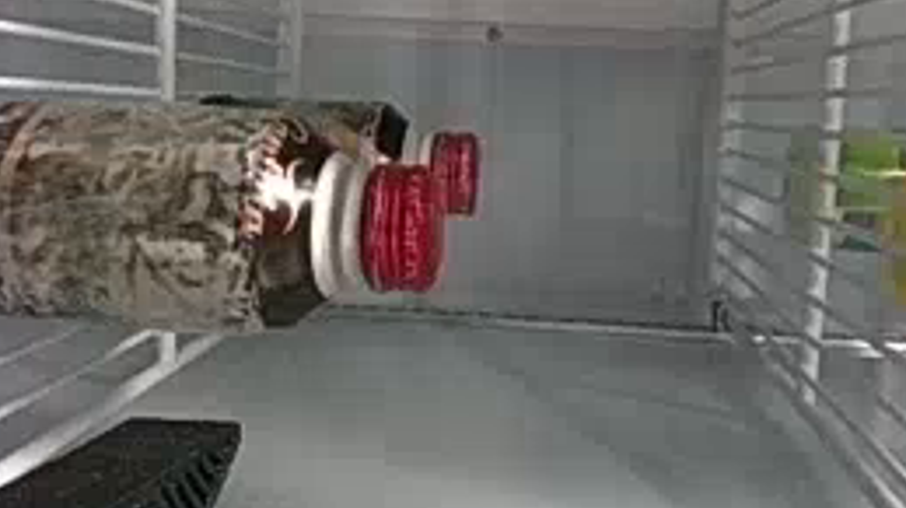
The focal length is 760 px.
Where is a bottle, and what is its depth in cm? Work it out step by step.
Location: (173, 218)
Opposite edges: (186, 326), (198, 106)
Apparent size = √((198 - 186)² + (326 - 106)²) = 220 px
Physical size ≈ 6.2 cm
Depth = focal length · physical size / apparent size = 760 · 6.2 / 220 = 21.4 cm
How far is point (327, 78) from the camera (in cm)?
50.1
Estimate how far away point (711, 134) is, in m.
0.501
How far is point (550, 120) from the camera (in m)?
0.506
